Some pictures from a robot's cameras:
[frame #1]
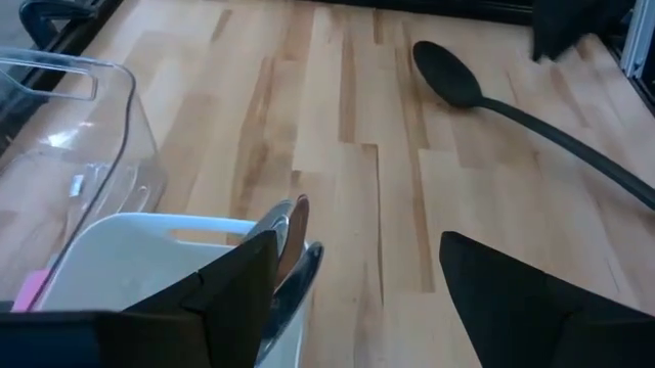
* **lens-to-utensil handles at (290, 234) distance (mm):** 201
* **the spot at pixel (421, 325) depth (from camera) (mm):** 257
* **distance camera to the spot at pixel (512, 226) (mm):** 313
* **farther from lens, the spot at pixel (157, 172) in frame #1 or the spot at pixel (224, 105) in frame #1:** spot at pixel (224, 105) in frame #1
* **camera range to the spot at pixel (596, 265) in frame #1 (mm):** 298
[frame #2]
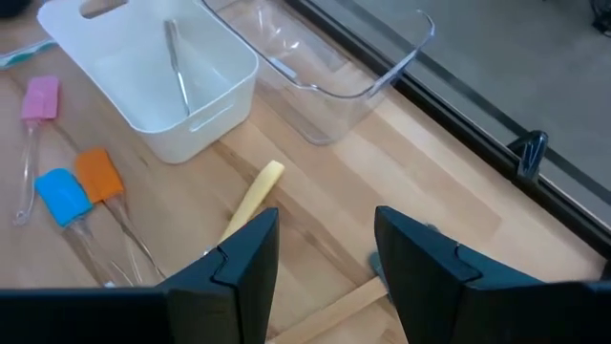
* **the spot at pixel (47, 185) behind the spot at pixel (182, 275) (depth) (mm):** 242
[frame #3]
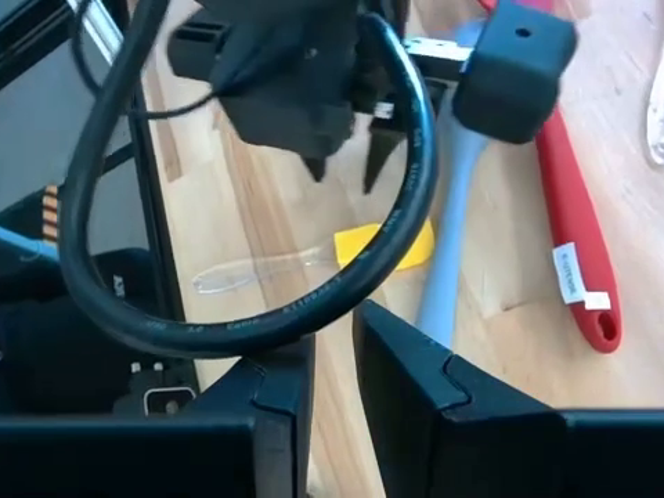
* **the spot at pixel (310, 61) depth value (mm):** 152
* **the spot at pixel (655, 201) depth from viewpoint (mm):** 236
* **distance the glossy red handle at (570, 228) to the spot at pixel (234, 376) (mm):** 212
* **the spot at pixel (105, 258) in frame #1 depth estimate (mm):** 208
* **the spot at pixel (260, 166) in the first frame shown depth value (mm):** 327
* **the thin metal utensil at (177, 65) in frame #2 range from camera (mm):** 393
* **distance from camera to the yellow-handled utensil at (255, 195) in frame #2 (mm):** 324
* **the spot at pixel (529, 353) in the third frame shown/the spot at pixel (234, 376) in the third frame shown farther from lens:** spot at pixel (529, 353) in the third frame shown
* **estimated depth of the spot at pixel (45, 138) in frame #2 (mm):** 331
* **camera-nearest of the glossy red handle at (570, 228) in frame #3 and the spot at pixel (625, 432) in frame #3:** spot at pixel (625, 432) in frame #3
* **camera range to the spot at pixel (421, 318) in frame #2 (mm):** 77
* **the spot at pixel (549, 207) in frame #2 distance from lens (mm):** 370
